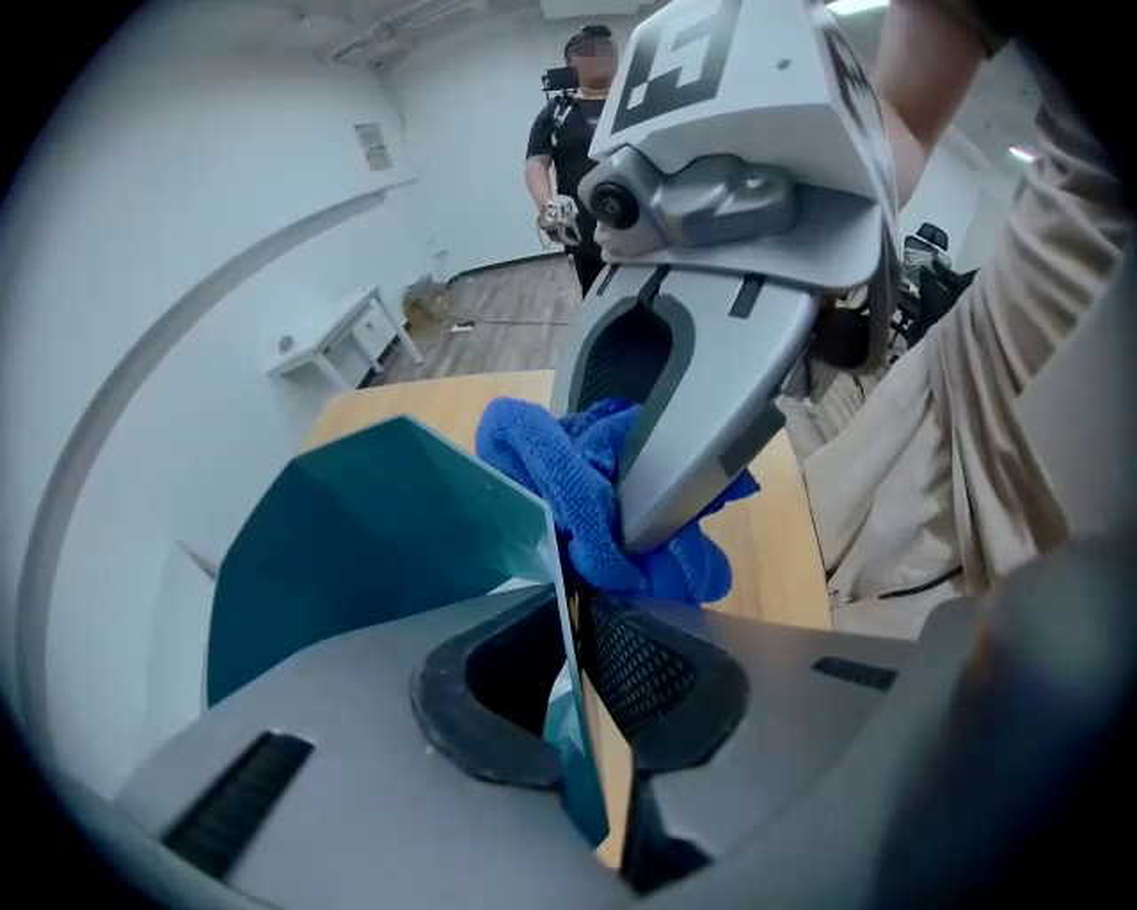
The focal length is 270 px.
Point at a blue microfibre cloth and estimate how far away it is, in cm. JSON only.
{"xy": [562, 459], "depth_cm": 8.8}
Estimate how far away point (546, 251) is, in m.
3.052
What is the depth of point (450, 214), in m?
2.566
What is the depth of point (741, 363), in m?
0.064
